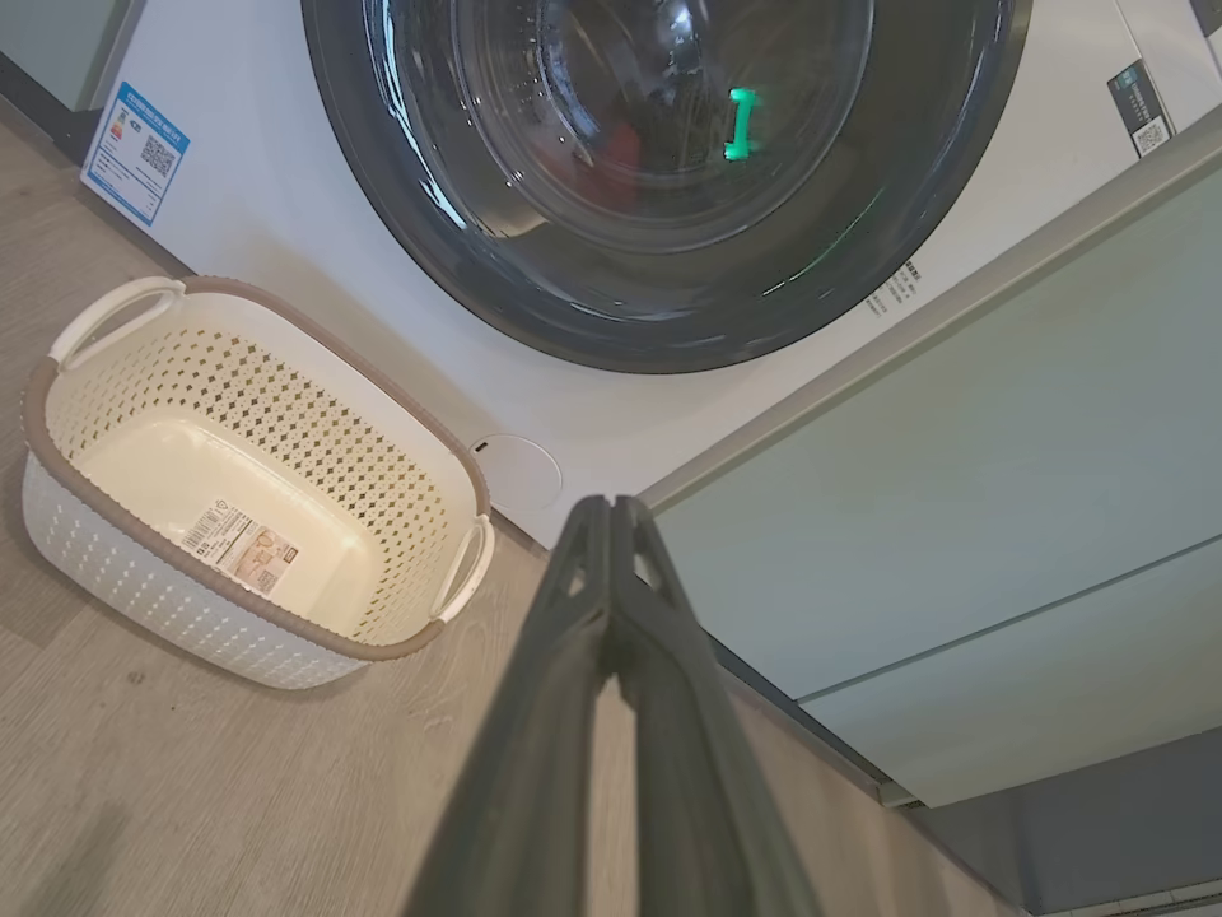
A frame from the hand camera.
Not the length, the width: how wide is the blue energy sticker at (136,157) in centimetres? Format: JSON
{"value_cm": 7.5}

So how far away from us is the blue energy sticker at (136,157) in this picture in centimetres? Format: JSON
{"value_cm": 54.5}

